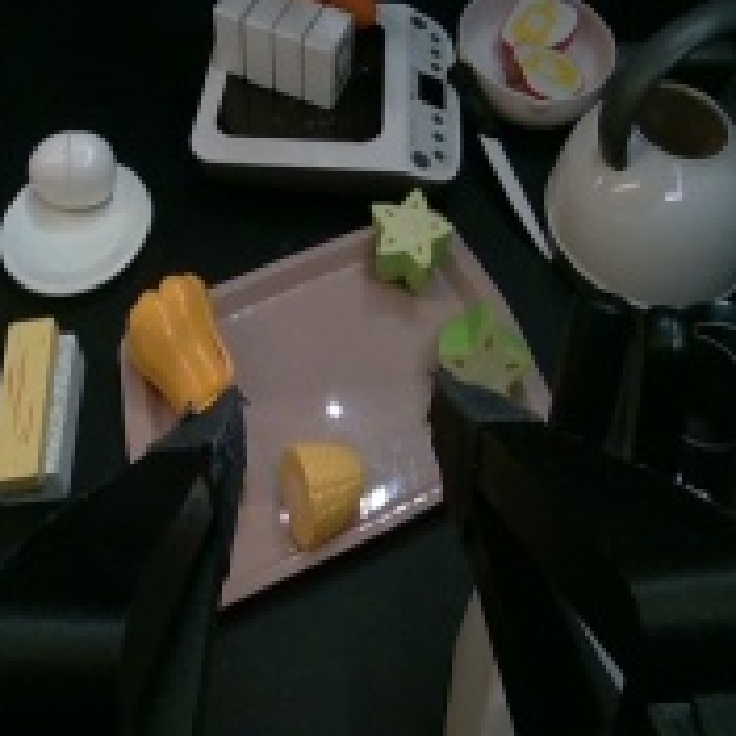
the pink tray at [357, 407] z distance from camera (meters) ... 0.377
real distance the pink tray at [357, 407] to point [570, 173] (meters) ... 0.175
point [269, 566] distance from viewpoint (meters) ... 0.323
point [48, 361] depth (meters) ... 0.348
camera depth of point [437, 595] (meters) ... 0.330
